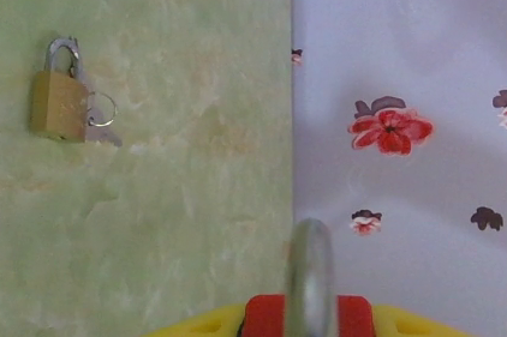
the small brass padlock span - 1.7in
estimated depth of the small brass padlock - 7.4in
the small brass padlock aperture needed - 0.9in
